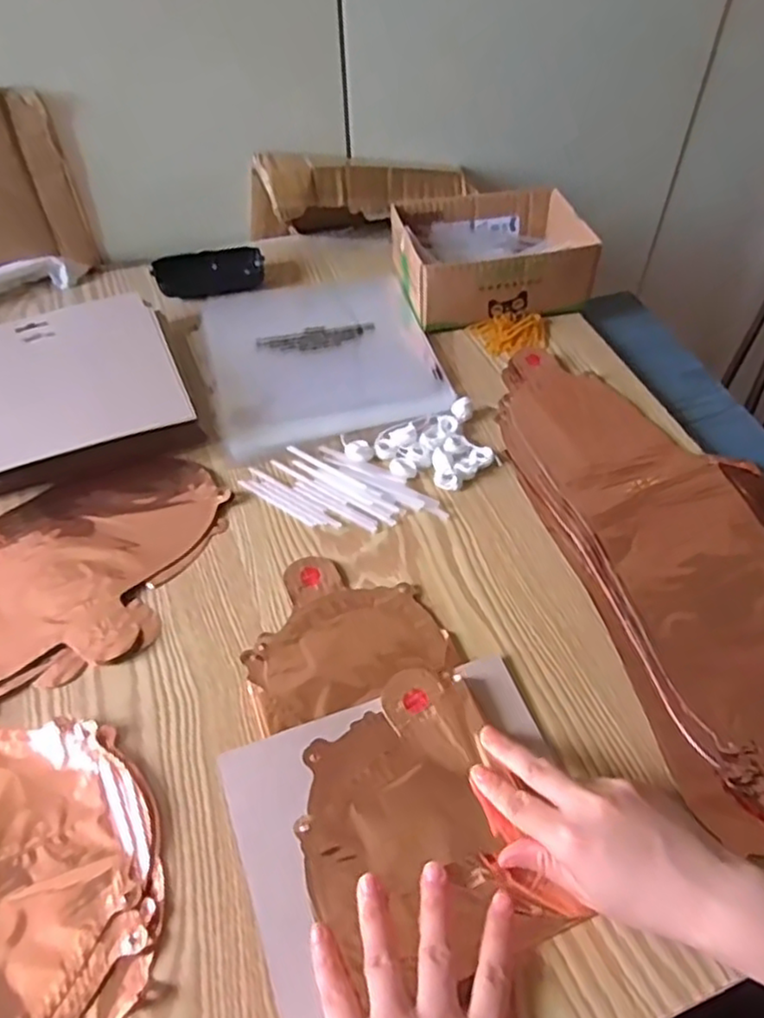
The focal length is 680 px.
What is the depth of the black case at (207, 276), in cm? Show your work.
Edge pixels: (155, 282), (264, 266)
True span: about 11.6 cm
Span in pixels = sqrt((264 - 155)^2 + (282 - 266)^2) = 110 px
Distance = focal length * true span / span in pixels = 680 * 11.6 / 110 = 71.7 cm
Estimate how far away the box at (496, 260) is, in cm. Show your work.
Edge pixels: (395, 271), (601, 243)
True span: about 21.2 cm
Span in pixels = sqrt((601 - 395)^2 + (271 - 243)^2) = 208 px
Distance = focal length * true span / span in pixels = 680 * 21.2 / 208 = 69.3 cm
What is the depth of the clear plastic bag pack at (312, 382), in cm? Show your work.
Edge pixels: (212, 400), (432, 345)
True span: about 21.5 cm
Span in pixels = sqrt((432 - 212)^2 + (400 - 345)^2) = 227 px
Distance = focal length * true span / span in pixels = 680 * 21.5 / 227 = 64.4 cm
